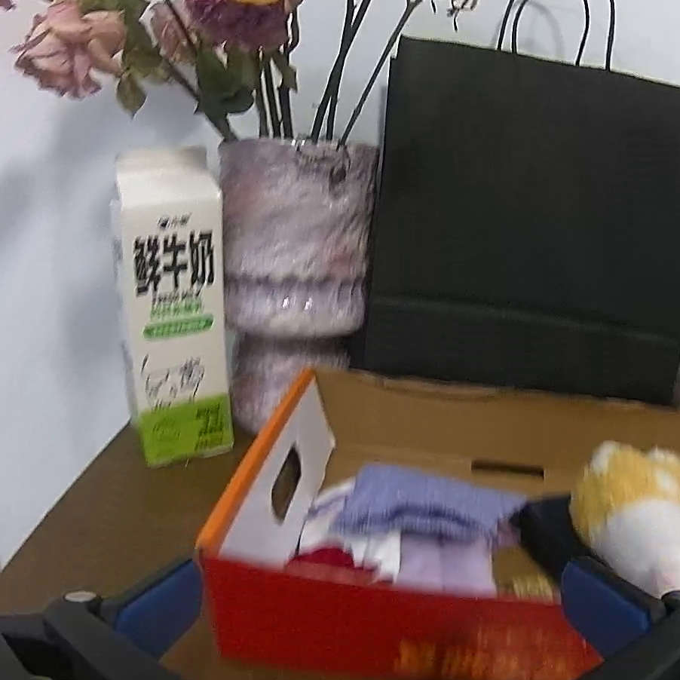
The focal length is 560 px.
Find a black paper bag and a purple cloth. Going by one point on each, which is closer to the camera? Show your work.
Black paper bag: pixel (543, 212), depth ≈ 37.7 cm
Purple cloth: pixel (392, 498), depth ≈ 28.9 cm
Comparison: 28.9 < 37.7
Answer: purple cloth
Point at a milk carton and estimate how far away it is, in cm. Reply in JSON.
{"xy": [170, 205], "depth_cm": 33.7}
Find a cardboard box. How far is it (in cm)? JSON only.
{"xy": [530, 443], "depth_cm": 42.9}
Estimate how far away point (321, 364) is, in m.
0.436
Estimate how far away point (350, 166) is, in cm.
37.0
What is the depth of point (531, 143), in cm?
35.7
